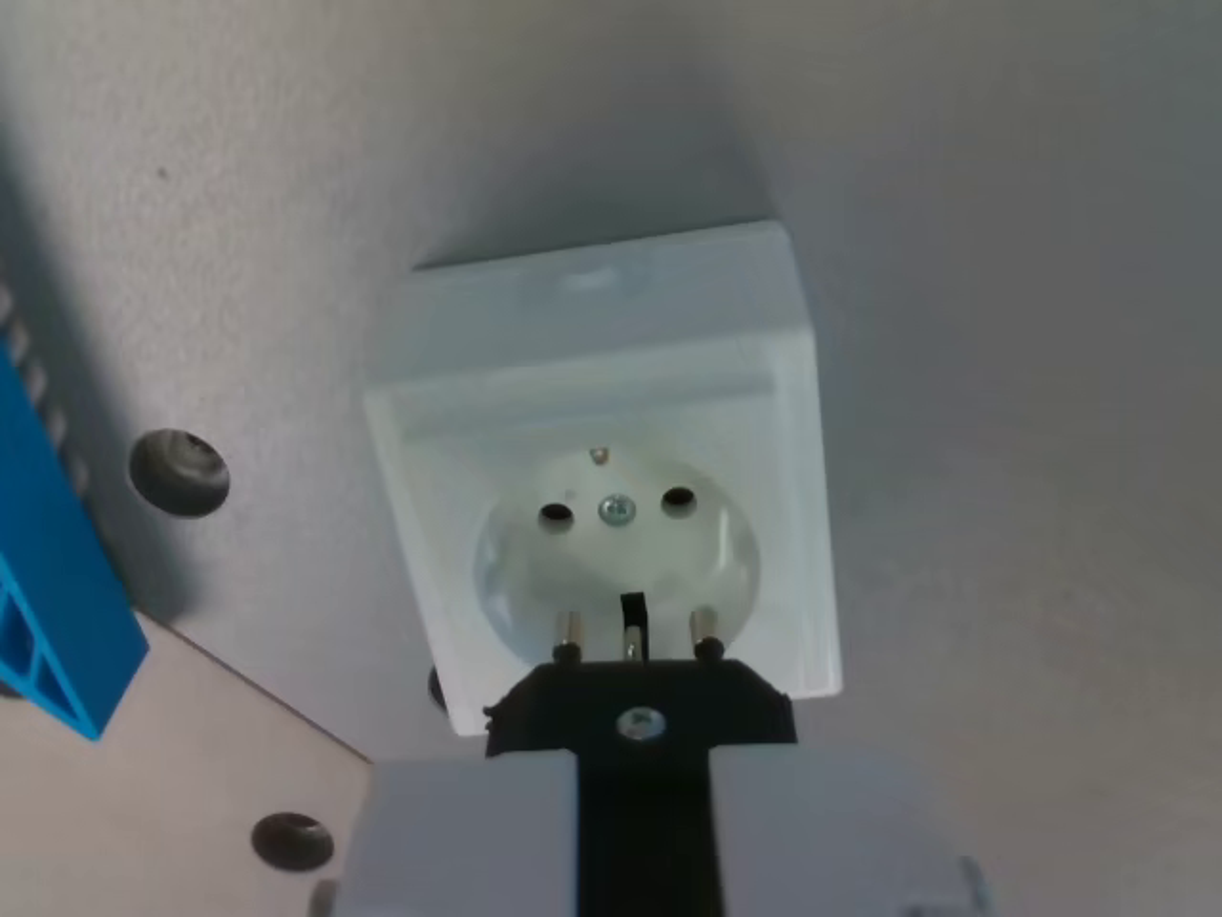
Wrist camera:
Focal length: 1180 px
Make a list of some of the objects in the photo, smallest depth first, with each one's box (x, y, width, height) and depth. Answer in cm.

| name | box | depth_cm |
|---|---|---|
| white power socket | [365, 224, 475, 512] | 15.3 |
| blue plastic part | [0, 350, 147, 389] | 20.0 |

